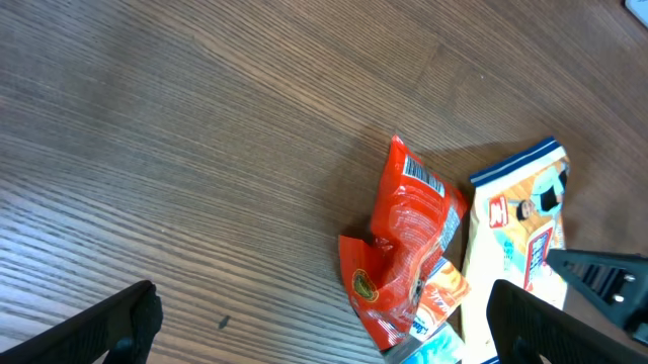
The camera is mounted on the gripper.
Is the gap between the gripper fingertips and the packet seen at (419, 208) at most 4 inches, measured in a straight line?
(1) Yes (2) No
2
Are the robot's fingers to the right of the white barcode label seen at (415, 171)?
(1) No (2) Yes
1
